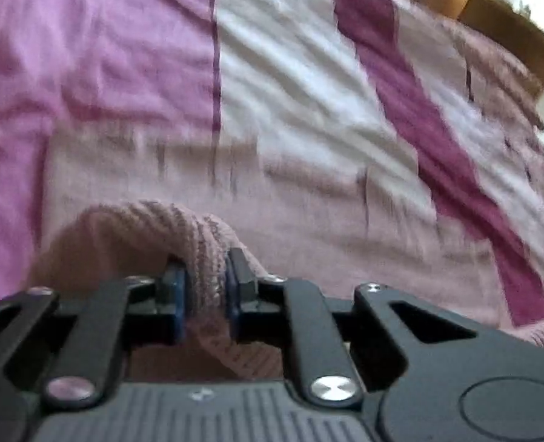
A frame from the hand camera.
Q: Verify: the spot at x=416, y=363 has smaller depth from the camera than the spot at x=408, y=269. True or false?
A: True
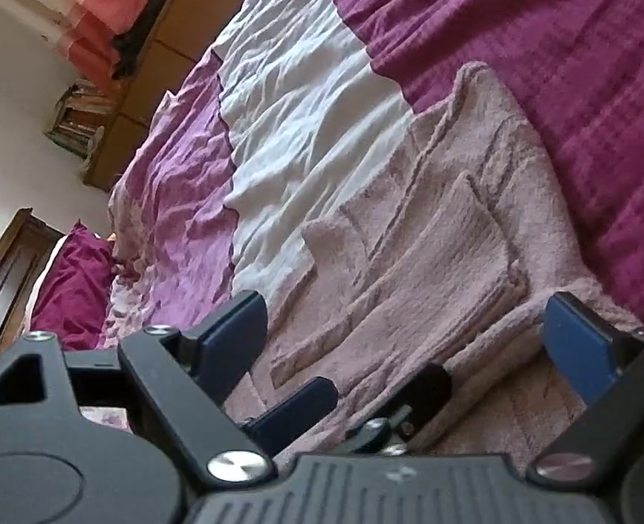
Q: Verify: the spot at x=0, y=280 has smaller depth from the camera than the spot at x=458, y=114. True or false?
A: False
